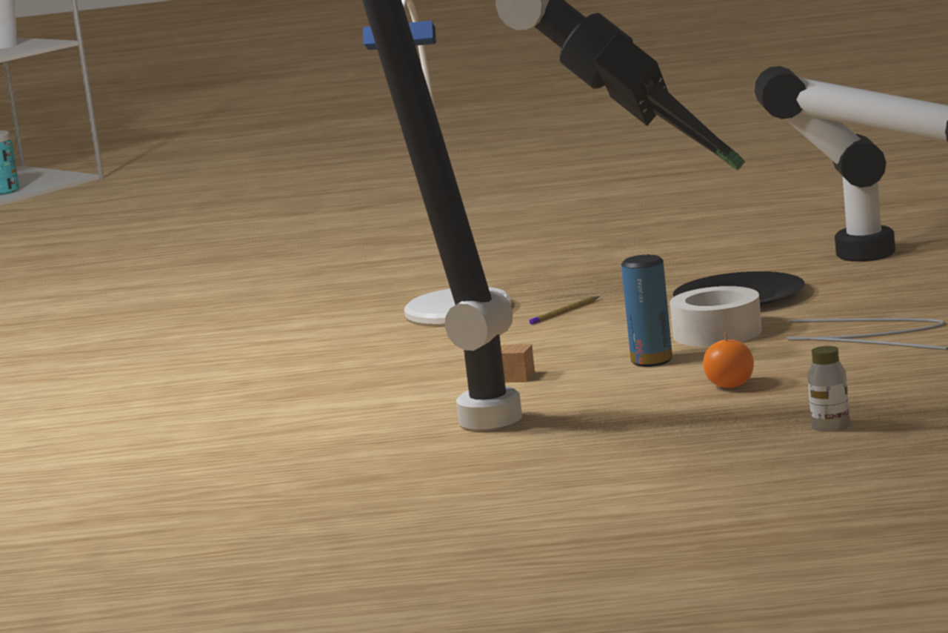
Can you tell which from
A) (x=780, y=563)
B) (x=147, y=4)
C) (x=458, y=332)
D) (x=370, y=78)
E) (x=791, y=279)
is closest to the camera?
(x=780, y=563)

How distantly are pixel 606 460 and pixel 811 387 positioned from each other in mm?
243

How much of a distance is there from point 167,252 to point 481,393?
1.270 meters

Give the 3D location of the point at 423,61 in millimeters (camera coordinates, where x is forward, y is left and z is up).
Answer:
(3283, 69, 344)

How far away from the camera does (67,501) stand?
2.787 meters

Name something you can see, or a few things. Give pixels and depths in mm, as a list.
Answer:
- pen [563,310]: 3341 mm
- gear [732,158]: 2629 mm

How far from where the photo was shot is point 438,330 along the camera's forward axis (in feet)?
10.939

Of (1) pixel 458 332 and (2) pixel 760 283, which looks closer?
(1) pixel 458 332

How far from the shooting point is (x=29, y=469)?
9.593 feet

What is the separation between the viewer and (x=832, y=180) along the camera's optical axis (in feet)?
13.010

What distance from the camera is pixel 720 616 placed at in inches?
88.08

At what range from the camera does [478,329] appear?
2.831 meters

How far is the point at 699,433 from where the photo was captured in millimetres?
2764

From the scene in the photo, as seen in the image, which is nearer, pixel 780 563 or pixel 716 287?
pixel 780 563

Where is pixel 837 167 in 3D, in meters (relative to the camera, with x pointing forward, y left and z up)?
(3.437, -0.514, 0.211)

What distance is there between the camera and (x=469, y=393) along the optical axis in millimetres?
2885

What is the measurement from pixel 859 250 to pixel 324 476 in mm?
1009

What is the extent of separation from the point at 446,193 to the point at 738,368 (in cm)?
40.9
